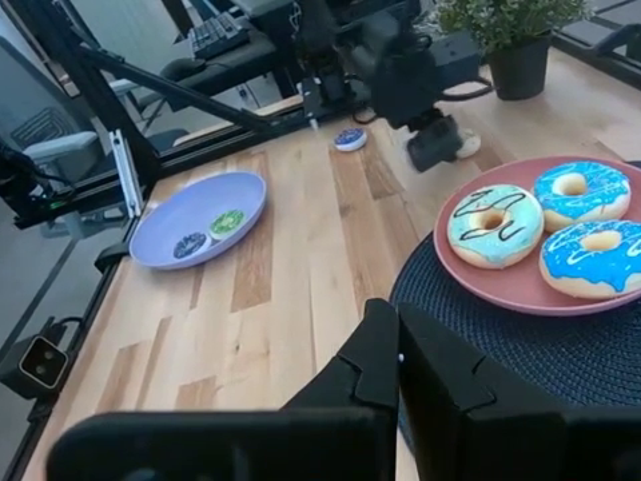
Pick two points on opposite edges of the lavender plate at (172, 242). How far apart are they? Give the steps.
Physical size: about 19.0 cm
Edges: (134, 258), (265, 186)
Apparent size = sqrt((265 - 134)^2 + (258 - 186)^2) = 149 px
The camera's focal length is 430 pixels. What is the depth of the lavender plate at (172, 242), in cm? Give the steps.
Depth = focal length * physical size / apparent size = 430 * 19.0 / 149 = 54.8 cm
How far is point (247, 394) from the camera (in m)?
0.359
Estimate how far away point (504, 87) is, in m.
0.599
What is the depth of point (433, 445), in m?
0.073
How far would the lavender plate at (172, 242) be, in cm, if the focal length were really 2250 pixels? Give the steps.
Depth = focal length * physical size / apparent size = 2250 * 19.0 / 149 = 286.9 cm
